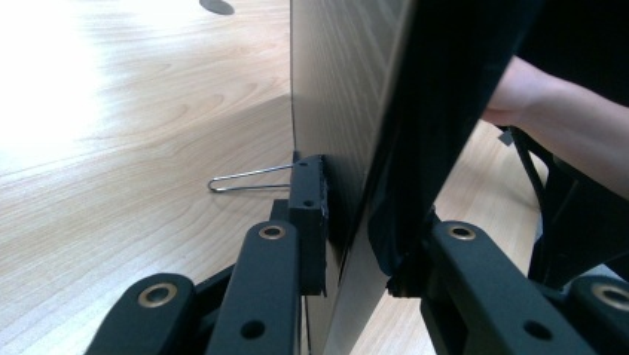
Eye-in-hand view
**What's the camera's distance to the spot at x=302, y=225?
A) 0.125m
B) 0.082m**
B

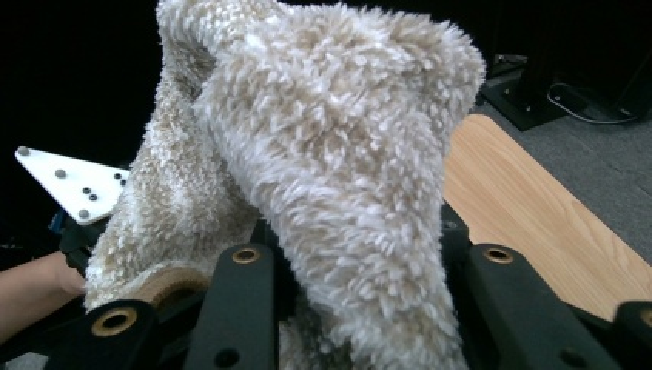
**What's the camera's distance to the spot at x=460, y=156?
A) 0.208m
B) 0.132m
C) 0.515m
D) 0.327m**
C

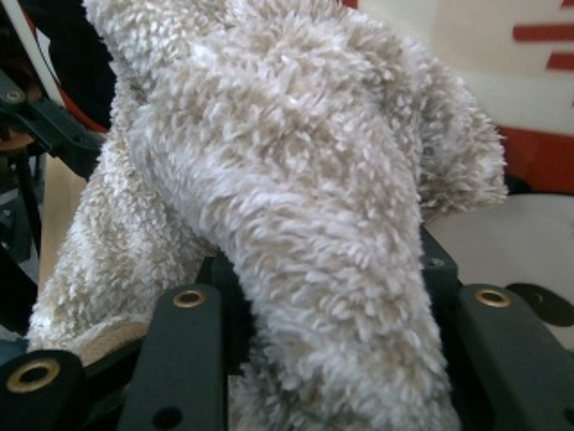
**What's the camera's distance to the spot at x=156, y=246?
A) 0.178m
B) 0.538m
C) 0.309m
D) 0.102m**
D

